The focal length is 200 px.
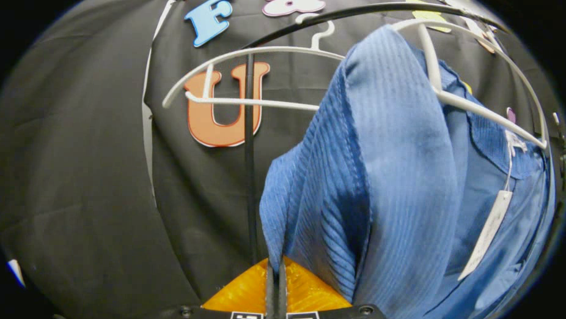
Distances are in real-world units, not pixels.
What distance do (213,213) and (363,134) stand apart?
2.003 ft

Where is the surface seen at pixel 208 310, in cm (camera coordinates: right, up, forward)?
(-3.2, -7.1, 5.4)

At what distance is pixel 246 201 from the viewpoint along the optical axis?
0.561 metres

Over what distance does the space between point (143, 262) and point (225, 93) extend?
0.758 meters

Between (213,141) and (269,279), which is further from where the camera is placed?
(213,141)

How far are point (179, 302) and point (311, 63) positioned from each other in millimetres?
1239

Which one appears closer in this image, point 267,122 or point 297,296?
point 297,296

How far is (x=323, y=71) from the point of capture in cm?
49.6

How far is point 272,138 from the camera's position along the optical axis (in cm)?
52.9

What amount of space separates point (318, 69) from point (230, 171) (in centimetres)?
41.9

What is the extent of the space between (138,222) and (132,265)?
217 millimetres

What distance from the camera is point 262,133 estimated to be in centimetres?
53.1

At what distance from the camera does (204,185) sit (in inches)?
22.68

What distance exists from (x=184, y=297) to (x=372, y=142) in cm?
105.9

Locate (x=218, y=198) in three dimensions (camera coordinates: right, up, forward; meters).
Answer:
(-0.202, -0.134, 0.576)

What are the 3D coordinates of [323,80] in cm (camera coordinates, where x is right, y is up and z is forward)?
(11.3, 25.1, 49.7)

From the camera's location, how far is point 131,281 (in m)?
0.445

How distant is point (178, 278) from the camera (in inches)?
24.14

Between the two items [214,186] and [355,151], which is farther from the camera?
[214,186]

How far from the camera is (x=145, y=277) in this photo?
50.3 cm

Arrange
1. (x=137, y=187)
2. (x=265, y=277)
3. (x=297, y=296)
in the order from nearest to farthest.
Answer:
(x=297, y=296) → (x=265, y=277) → (x=137, y=187)

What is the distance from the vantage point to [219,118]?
54.4cm

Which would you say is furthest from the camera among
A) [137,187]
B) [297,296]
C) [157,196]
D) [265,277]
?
[157,196]
